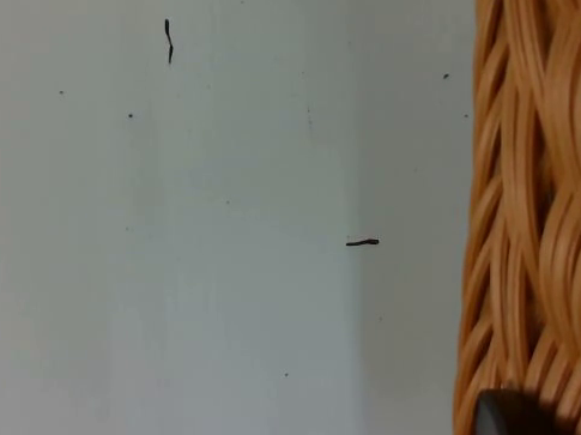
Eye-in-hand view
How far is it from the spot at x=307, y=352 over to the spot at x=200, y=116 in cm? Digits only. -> 9.5
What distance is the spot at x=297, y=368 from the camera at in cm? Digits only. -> 27.0
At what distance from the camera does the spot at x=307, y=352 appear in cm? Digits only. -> 27.1
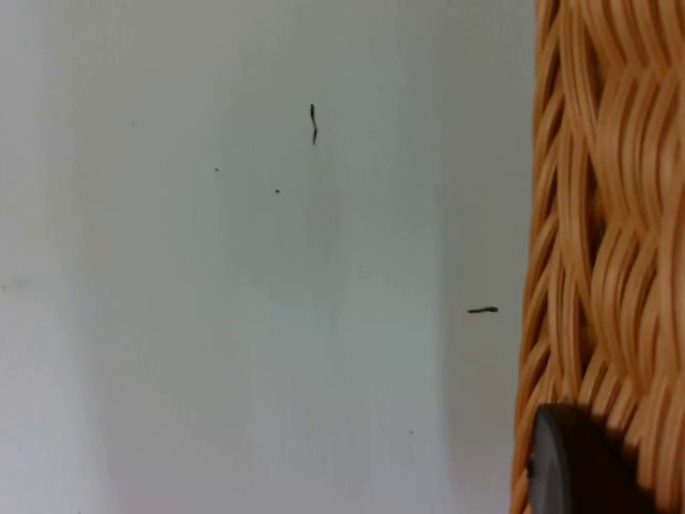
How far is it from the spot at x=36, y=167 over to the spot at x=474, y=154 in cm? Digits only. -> 15.4
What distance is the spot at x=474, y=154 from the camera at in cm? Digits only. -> 25.6
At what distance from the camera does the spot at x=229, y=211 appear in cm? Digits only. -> 22.3
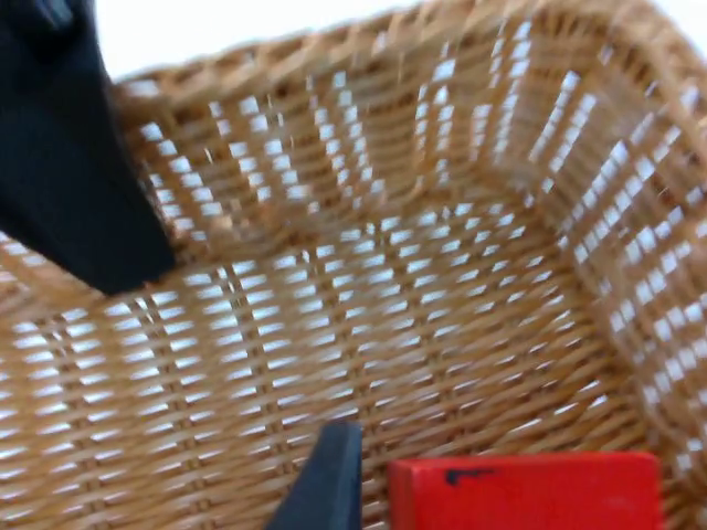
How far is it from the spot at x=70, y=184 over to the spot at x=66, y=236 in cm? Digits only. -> 1.7
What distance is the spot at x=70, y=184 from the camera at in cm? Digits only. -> 16.4
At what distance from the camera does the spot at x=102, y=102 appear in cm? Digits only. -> 14.9
